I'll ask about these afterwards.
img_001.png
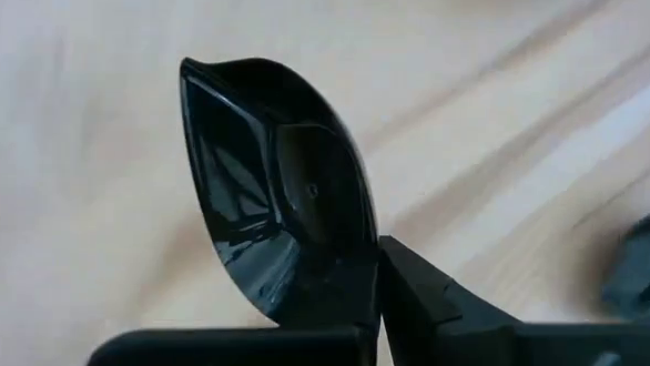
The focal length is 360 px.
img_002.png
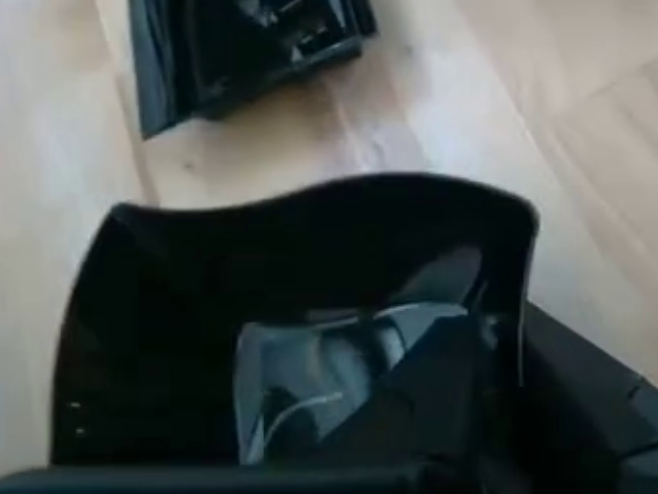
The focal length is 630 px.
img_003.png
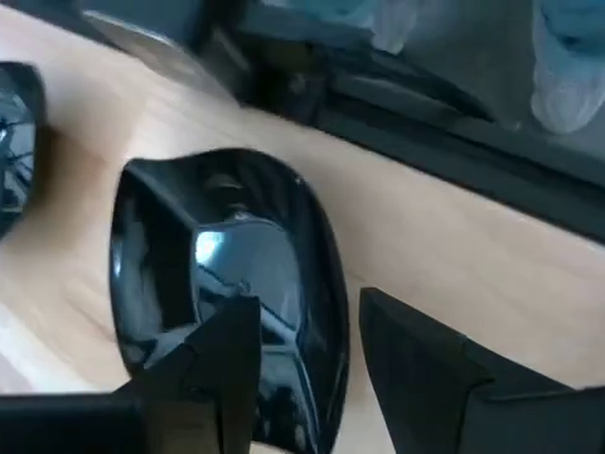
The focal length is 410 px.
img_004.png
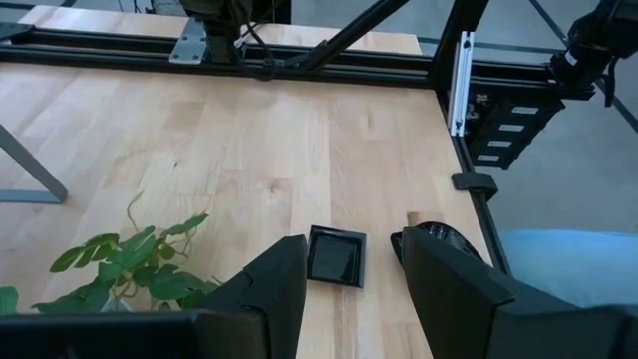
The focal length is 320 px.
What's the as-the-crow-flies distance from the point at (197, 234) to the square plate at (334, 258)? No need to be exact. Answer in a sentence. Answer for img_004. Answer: A string stretched from the point at (197, 234) to the square plate at (334, 258) would measure 6 in.
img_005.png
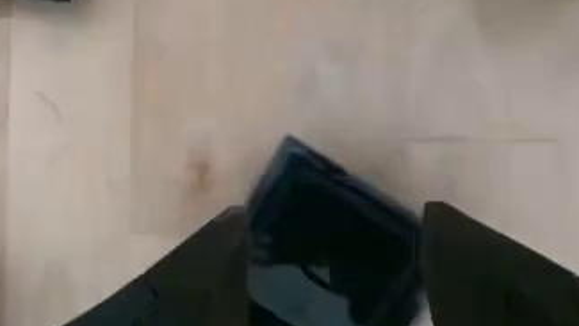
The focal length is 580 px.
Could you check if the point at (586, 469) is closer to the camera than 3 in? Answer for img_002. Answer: yes
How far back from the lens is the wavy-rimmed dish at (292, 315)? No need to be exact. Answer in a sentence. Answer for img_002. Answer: Measured from the camera, the wavy-rimmed dish at (292, 315) is 5 in away.
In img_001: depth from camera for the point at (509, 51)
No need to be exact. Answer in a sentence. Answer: The point at (509, 51) has a depth from the camera of 8 in.
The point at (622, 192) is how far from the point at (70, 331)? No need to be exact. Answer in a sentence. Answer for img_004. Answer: Measured in 3D, the distance from the point at (70, 331) to the point at (622, 192) is 86 in.
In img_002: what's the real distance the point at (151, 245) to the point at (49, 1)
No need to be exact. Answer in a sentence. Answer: Measured in 3D, the distance from the point at (151, 245) to the point at (49, 1) is 5 in.
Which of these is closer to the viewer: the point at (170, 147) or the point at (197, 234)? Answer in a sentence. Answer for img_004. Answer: Of the point at (170, 147) and the point at (197, 234), the camera is closer to the point at (197, 234).
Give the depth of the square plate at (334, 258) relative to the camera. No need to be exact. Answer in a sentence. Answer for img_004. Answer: From the lens, the square plate at (334, 258) is about 14 in away.
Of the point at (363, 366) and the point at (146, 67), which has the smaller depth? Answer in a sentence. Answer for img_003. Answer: Of the point at (363, 366) and the point at (146, 67), the shallower in depth is the point at (363, 366).
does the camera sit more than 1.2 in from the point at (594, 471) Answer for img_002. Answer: yes
